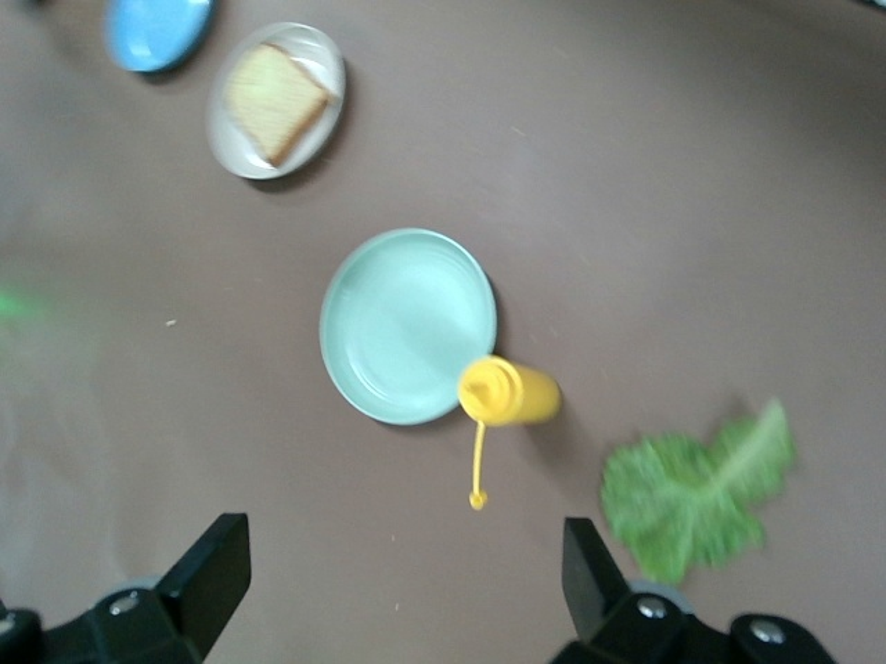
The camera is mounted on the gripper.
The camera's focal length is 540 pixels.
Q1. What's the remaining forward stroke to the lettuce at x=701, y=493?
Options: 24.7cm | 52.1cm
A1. 24.7cm

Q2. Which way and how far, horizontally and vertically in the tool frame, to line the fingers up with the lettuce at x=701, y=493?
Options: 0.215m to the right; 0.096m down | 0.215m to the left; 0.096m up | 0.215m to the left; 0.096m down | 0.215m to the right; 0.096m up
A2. 0.215m to the right; 0.096m down

